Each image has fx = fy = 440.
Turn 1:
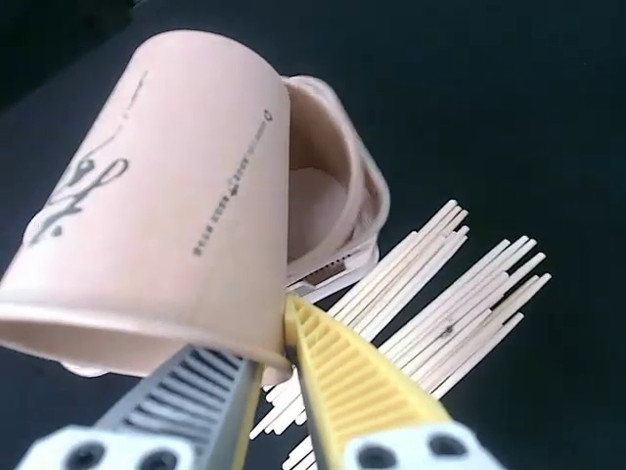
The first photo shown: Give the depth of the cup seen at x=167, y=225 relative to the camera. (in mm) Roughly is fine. About 102 mm
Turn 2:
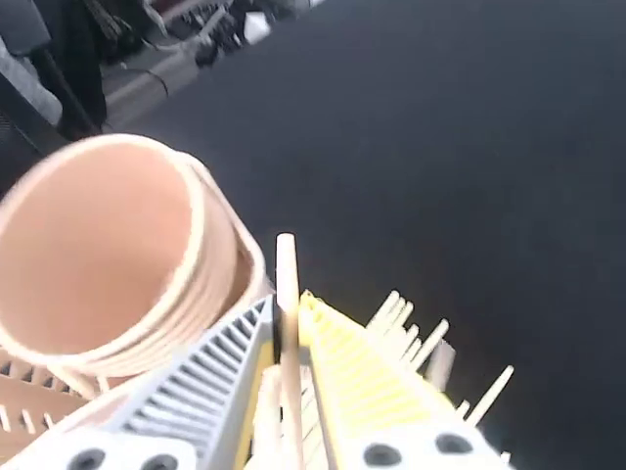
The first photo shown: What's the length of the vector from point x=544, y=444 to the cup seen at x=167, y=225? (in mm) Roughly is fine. About 299 mm
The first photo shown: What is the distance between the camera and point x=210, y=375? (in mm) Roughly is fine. About 95 mm
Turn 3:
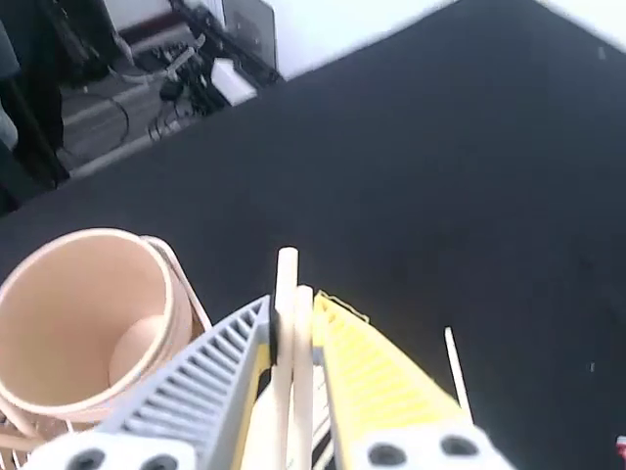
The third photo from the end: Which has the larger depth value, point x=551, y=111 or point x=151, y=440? Point x=551, y=111
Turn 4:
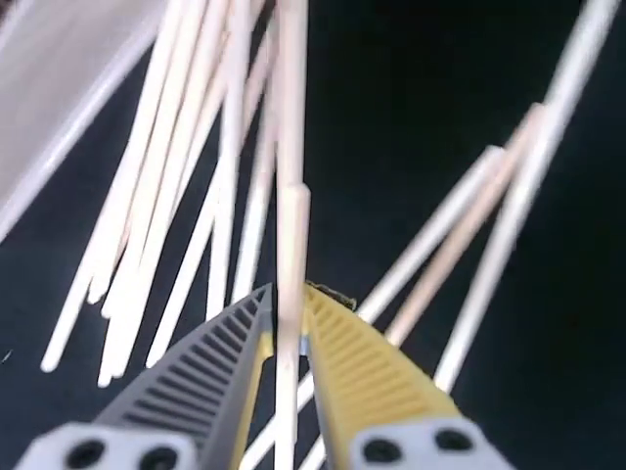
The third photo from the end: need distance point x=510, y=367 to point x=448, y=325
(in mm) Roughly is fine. About 42 mm
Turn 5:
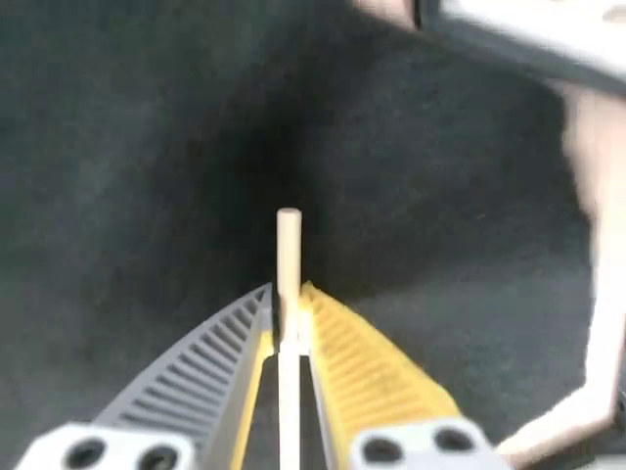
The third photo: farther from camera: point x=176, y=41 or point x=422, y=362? Point x=176, y=41
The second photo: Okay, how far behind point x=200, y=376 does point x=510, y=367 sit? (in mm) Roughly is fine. About 181 mm
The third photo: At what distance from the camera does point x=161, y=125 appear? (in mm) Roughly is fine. About 1397 mm
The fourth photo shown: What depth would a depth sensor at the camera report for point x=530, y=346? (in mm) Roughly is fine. About 169 mm
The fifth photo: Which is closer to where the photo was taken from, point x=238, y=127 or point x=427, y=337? Point x=238, y=127
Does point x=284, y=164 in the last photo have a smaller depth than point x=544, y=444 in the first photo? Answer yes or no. Yes
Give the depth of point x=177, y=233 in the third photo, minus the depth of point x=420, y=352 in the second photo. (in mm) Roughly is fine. 132 mm
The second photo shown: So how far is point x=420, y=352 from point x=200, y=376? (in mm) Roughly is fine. About 221 mm
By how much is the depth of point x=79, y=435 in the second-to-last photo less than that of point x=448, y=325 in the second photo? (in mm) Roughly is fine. 219 mm
